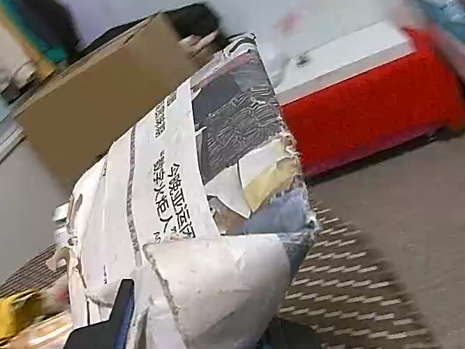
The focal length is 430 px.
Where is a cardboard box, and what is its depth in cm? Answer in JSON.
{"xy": [71, 122], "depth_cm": 115.2}
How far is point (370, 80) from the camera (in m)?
1.29
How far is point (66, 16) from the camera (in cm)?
151.2
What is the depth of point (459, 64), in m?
1.11
